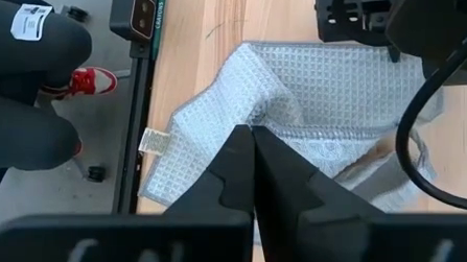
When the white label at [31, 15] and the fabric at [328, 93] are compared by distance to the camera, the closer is the fabric.
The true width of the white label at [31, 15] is 6.4 cm.
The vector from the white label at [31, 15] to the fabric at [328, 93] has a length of 73.2 cm.
